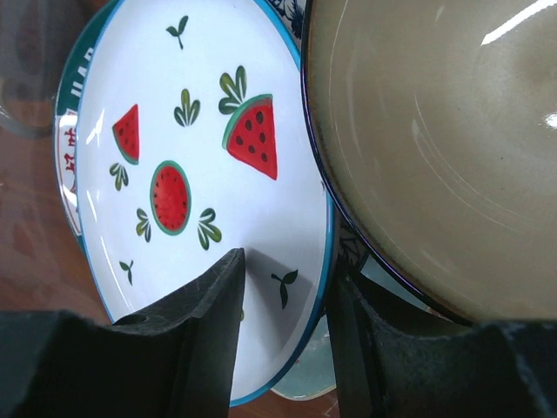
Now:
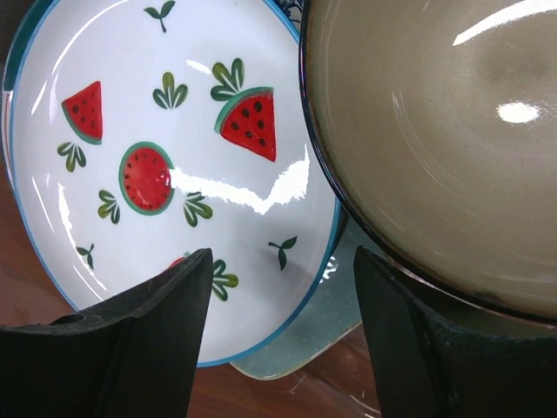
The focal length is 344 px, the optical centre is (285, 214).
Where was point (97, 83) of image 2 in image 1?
[136, 106]
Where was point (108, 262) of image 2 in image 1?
[142, 279]
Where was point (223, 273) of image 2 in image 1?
hidden
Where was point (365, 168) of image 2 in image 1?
[377, 181]
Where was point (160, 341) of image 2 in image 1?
on the gripper
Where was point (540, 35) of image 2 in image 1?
out of view
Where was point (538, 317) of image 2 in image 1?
on the gripper
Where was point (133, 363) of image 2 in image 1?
on the gripper
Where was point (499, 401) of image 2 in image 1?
on the gripper
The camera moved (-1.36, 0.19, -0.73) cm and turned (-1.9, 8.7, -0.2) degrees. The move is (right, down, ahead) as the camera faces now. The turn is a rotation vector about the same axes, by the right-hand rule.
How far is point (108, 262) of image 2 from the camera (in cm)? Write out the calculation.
Same point in image 1: (142, 279)
Lens distortion: small
Without the rotation = (142, 279) rotated by (1.9, -8.7, 0.2) degrees = (77, 271)
Shift in x = 77 - 108 = -31 px
Pixels from centre = 77 - 285 = -208 px
Depth = (focal length * move right - pixels from centre * move ahead) / shift = (344 * (-1.36) - (-208) * (-0.73)) / (-31) = (-467.84 - 151.84) / (-31) = -619.68 / (-31) = 20.0 cm
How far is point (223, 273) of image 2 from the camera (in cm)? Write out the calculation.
Same point in image 1: hidden, so can't triangulate
Estimated depth ≈ 17.9 cm
